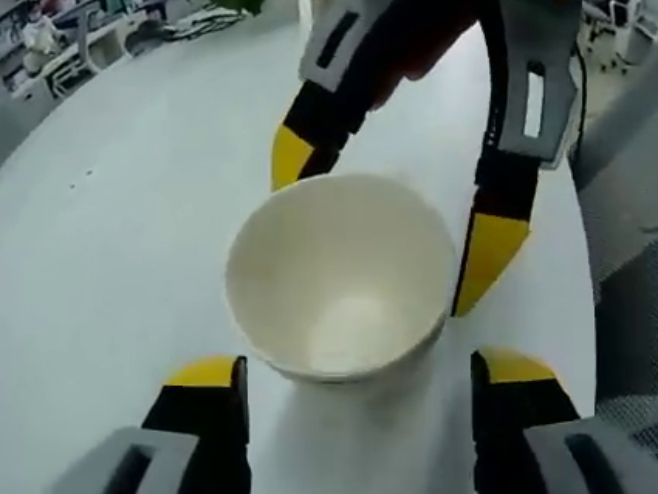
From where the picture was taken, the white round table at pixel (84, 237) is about 11.8 inches away.
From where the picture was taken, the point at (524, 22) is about 3.4 inches away.
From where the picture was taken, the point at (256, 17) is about 28.7 inches away.
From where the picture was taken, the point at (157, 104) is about 18.4 inches away.
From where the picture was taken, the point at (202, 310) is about 9.0 inches away.
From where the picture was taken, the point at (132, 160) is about 14.6 inches away.
